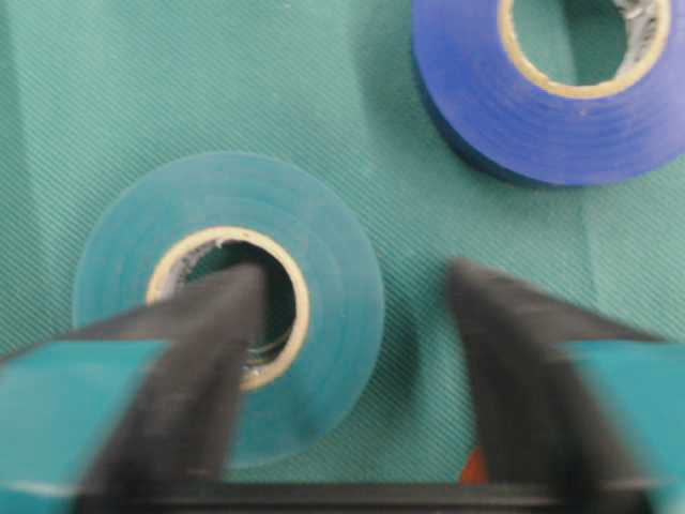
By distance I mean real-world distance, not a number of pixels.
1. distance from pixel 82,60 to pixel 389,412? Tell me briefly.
About 11.7 cm apart.
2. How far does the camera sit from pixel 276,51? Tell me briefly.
17.0 cm from the camera.
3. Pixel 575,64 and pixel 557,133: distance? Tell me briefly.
Roughly 2.8 cm.
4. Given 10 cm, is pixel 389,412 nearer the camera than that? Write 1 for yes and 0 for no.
0
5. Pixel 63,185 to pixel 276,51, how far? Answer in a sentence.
My estimate is 6.4 cm.
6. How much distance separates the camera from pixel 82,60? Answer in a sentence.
Pixel 82,60 sits about 17.2 cm away.
